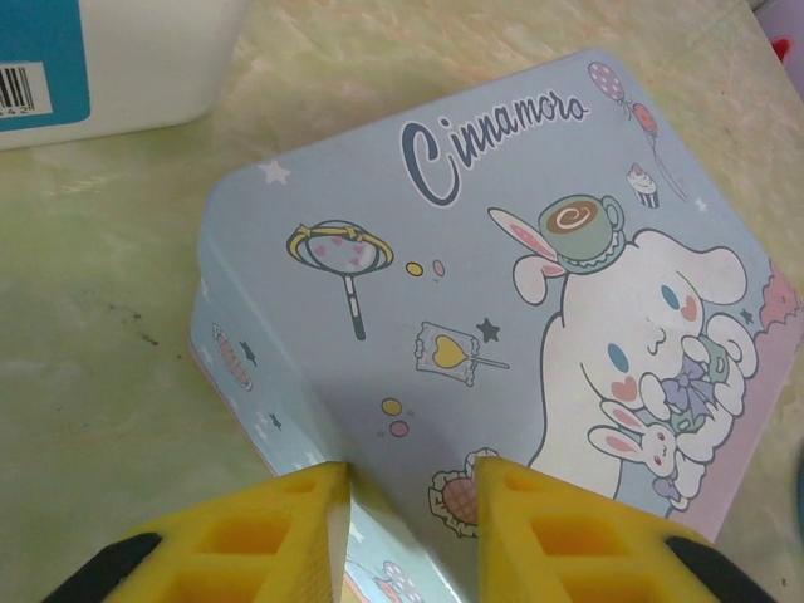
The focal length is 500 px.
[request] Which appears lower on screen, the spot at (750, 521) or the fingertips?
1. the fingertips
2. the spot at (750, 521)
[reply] 2
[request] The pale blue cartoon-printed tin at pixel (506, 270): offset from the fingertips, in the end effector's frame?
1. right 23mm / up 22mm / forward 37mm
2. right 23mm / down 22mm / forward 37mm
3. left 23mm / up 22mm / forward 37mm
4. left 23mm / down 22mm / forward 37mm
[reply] 1
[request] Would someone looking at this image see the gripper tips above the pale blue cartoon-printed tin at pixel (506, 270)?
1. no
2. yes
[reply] 1
